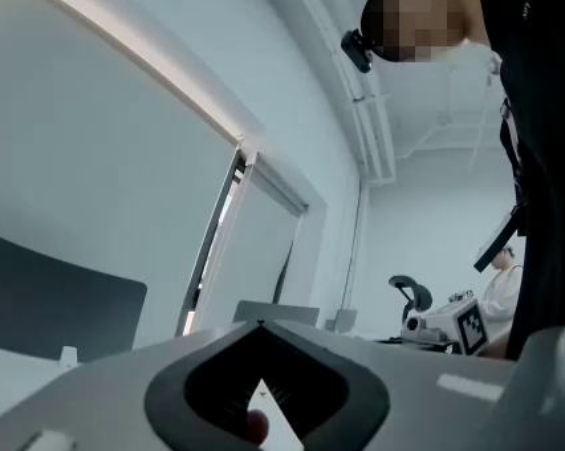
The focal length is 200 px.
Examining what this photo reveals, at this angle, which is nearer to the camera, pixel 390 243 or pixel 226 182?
pixel 226 182

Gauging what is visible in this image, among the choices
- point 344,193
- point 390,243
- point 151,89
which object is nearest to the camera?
point 151,89

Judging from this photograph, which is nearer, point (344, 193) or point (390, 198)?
point (344, 193)

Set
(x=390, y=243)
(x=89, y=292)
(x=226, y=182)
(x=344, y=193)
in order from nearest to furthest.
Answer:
1. (x=89, y=292)
2. (x=226, y=182)
3. (x=344, y=193)
4. (x=390, y=243)

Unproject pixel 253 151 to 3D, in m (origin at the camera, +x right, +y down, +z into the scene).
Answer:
(-0.156, -0.416, 1.079)

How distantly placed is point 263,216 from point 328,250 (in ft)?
2.252

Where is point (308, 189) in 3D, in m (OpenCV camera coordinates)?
(0.182, -0.255, 1.389)

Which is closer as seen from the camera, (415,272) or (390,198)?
(415,272)

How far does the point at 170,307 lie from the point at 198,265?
8.64 inches

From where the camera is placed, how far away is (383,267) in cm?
238.1

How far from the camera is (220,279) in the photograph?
970mm

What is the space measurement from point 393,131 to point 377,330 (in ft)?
8.094

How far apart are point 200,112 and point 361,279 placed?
8.105 feet

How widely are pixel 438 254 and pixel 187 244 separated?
2.639 m

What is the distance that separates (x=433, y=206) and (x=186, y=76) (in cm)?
284.9

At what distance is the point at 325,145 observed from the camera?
155.9 cm

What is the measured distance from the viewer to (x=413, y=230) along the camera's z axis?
233.4cm

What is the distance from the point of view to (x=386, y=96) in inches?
58.75

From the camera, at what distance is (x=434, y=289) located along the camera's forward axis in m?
2.009

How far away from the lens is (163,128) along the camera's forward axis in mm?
626

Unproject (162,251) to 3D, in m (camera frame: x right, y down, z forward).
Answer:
(-0.440, 0.096, 0.657)

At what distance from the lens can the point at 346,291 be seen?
92.15 inches

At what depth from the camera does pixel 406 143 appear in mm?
2409
